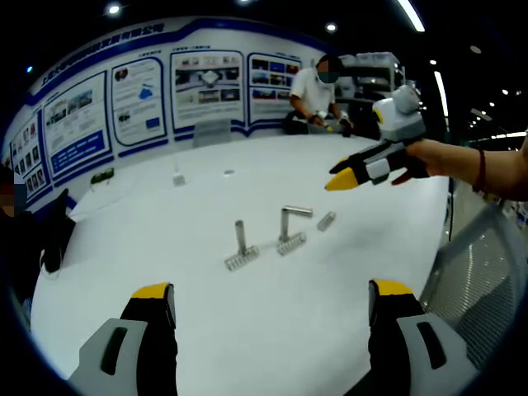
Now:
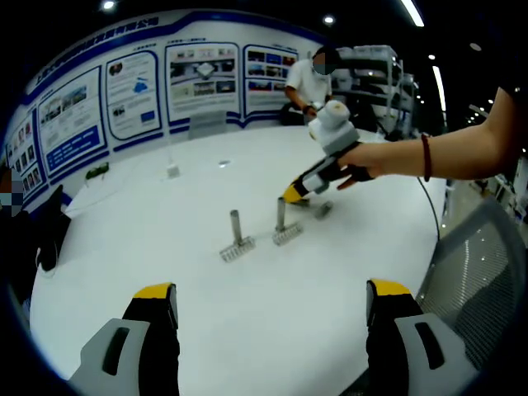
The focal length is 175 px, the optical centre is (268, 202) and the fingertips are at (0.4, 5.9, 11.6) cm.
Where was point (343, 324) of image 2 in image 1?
[346, 331]
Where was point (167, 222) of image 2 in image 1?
[173, 230]
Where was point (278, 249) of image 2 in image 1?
[281, 259]
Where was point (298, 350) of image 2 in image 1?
[300, 355]
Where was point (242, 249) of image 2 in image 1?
[246, 258]
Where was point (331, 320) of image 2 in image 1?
[334, 327]
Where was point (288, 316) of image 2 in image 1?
[290, 323]
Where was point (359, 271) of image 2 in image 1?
[361, 279]
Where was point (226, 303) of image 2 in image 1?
[230, 310]
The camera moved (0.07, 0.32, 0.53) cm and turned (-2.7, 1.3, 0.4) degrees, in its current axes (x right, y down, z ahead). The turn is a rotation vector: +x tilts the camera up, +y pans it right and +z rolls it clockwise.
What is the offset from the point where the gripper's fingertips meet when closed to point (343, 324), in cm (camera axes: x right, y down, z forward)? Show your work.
In image 1: (346, 331)
Lens distortion: too large to triangulate
Depth by eye ≈ 14.3 cm
Right of the camera ≈ 8.2 cm
Down from the camera ≈ 13.3 cm
From the fingertips = (right, down, depth) - fingertips = (8.2, 13.3, 14.3) - (0.4, 5.9, 11.6) = (7.8, 7.4, 2.7) cm
Is that point where the fingertips would close? no
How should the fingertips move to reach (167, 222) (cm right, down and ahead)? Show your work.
In image 1: (173, 230)
Lens distortion: too large to triangulate
Depth by eye ≈ 29.7 cm
Right of the camera ≈ -19.4 cm
Down from the camera ≈ 3.9 cm
From the fingertips = (right, down, depth) - fingertips = (-19.4, 3.9, 29.7) - (0.4, 5.9, 11.6) = (-19.8, -2.0, 18.1) cm
Is that point where the fingertips would close? no
